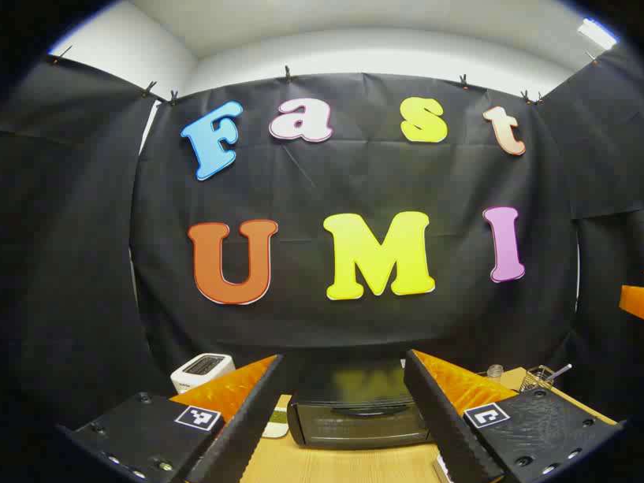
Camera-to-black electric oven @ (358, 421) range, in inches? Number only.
12.7

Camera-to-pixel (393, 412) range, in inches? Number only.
12.2

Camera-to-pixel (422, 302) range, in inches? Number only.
26.4

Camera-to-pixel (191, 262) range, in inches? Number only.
28.6

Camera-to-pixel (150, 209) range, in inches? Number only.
27.6

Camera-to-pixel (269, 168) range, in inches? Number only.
30.6

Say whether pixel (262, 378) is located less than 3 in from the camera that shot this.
No

